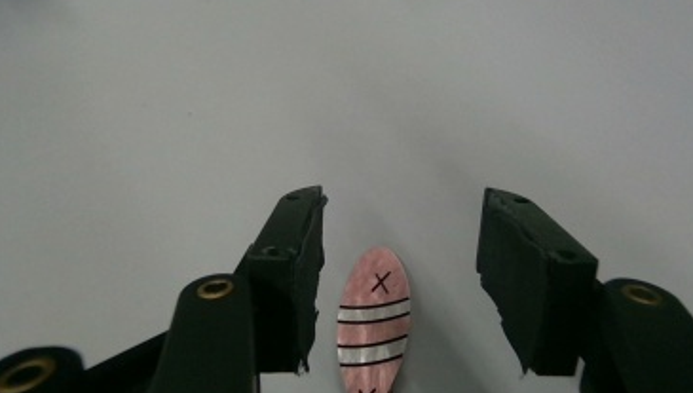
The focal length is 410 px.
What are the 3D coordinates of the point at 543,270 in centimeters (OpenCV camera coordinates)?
(3.4, 1.3, 7.0)

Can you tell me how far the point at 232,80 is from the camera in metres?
0.188

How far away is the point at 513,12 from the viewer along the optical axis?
7.42 inches

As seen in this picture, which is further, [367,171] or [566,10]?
[566,10]

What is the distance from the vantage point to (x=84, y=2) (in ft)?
0.737

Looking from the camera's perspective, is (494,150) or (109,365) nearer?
(109,365)

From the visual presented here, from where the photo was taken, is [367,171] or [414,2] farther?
[414,2]

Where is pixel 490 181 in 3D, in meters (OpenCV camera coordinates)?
(0.054, -0.006, 0.151)

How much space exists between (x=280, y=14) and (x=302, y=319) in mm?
173

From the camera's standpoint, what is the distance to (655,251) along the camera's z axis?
0.437 feet

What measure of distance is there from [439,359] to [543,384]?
0.101 feet

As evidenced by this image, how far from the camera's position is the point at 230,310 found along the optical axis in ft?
0.211

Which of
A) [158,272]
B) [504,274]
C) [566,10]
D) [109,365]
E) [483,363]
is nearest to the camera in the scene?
[109,365]

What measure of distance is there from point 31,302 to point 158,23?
14.1cm

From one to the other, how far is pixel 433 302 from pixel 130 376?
0.093 m

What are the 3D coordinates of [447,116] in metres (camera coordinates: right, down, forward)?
(0.041, -0.033, 0.166)

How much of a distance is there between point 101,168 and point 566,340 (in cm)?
17.7

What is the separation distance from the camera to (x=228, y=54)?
0.195 meters

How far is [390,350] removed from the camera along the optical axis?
0.420ft

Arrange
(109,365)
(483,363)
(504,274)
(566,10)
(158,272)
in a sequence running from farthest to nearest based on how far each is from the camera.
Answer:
(566,10)
(158,272)
(483,363)
(504,274)
(109,365)

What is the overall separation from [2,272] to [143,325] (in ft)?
0.205

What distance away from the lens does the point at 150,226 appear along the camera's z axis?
15.8 centimetres

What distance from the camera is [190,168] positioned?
168 mm
